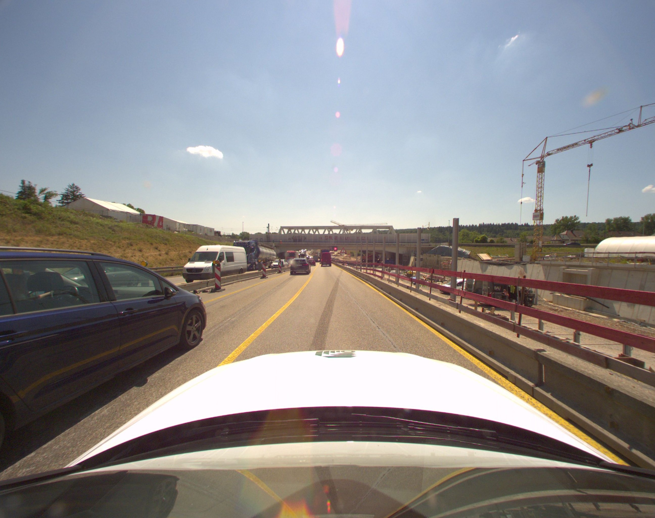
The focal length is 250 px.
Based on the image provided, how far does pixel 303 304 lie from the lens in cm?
817

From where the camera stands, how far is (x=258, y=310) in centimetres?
730

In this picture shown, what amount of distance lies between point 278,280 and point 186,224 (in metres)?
60.0

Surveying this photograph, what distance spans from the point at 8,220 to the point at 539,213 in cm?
7329

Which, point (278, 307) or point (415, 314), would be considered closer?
point (415, 314)

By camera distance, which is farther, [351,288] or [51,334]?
[351,288]

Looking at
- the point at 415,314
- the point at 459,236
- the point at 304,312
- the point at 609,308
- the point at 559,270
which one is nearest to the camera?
the point at 415,314

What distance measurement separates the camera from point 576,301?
26118mm

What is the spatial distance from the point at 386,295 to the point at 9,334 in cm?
930

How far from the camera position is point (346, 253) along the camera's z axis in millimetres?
42597

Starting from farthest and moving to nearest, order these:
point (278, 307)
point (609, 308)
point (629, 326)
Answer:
point (609, 308), point (629, 326), point (278, 307)

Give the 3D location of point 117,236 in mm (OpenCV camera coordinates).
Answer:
(-23254, -2242, 26528)

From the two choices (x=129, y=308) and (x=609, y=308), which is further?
(x=609, y=308)

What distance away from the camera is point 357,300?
9004 mm

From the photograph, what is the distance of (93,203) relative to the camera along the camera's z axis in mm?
40547

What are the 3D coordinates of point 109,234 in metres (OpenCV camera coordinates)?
(-23.70, -2.47, 26.07)

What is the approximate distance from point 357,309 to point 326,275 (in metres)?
15.6

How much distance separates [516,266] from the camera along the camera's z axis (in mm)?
35932

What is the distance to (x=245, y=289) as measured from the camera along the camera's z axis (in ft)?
40.5

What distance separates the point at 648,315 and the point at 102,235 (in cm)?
5107

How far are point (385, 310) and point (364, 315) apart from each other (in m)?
0.89

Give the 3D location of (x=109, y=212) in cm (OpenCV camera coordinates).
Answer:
(-3673, -739, 4049)

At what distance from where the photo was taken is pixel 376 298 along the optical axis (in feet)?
30.1
